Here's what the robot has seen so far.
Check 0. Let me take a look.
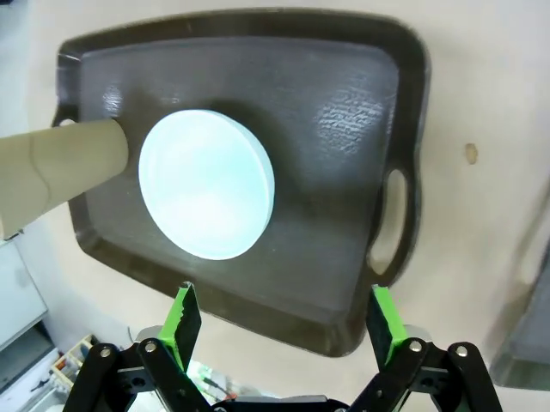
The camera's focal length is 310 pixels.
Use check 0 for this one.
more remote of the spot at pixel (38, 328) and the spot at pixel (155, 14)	the spot at pixel (38, 328)
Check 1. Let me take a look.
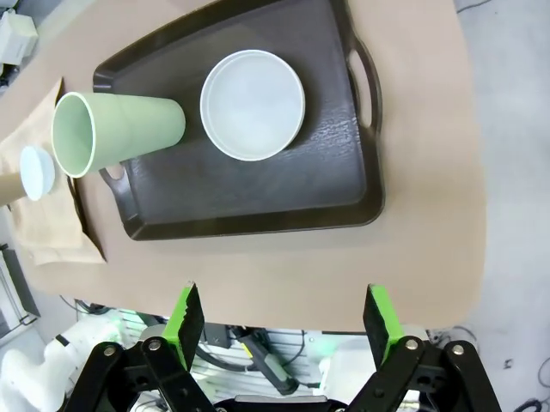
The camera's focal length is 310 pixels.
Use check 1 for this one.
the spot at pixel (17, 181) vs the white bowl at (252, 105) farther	the spot at pixel (17, 181)
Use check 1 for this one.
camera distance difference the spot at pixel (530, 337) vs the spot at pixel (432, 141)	76.0 cm
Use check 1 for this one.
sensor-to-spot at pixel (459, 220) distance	31.4 cm
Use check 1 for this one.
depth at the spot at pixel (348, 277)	38.1 cm
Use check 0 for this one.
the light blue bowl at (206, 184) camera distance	21.7 cm
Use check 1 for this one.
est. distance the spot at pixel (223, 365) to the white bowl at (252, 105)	64.5 cm
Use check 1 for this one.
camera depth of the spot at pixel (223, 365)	72.0 cm
